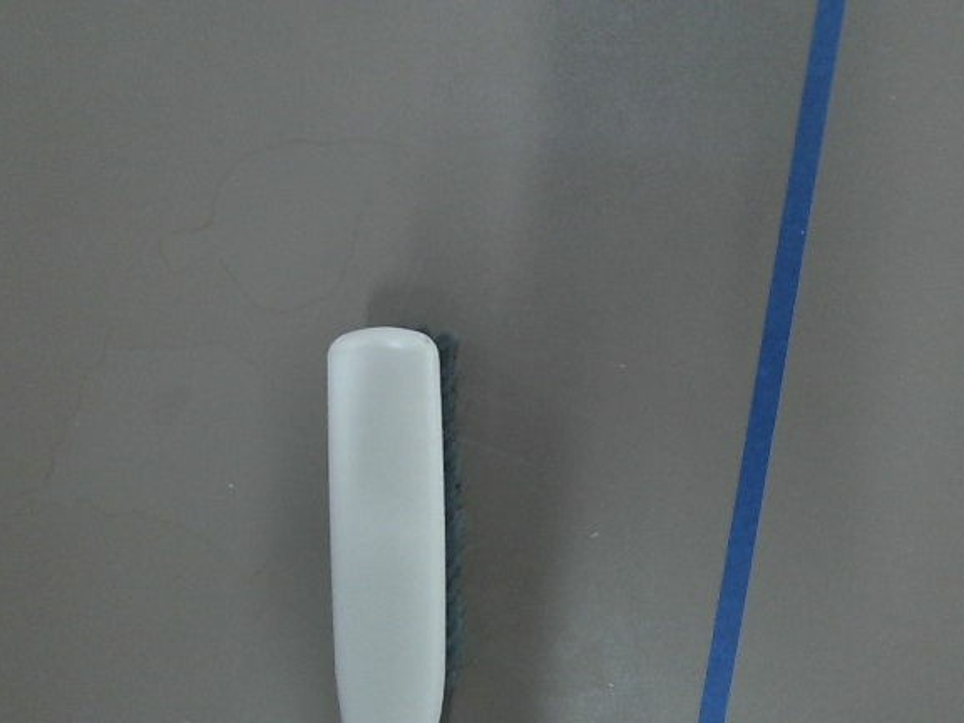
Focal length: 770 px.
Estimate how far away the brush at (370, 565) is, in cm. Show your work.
Physical size ≈ 4.1 cm
Edges: (330, 566), (444, 564)
Size in the image = √((444 − 330)² + (566 − 564)²) = 114 px
Distance from the camera = focal length × physical size ÷ size in the image = 770 × 4.1 ÷ 114 = 27.7 cm
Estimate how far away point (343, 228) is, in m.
0.309
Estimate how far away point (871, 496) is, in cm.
29.3
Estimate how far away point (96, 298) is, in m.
0.320
